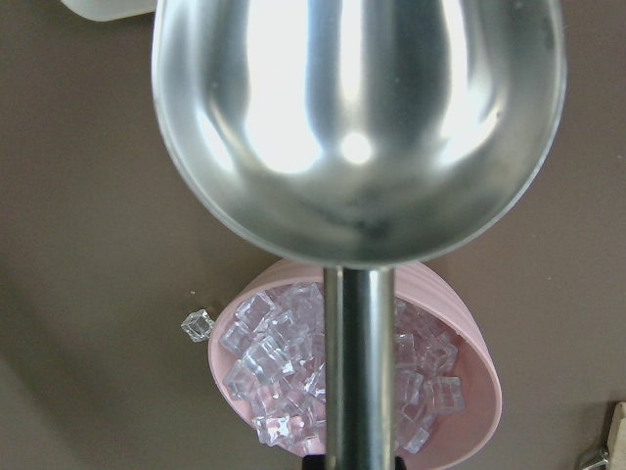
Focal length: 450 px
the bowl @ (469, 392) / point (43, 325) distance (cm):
46.9
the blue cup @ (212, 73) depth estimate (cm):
Not in frame.
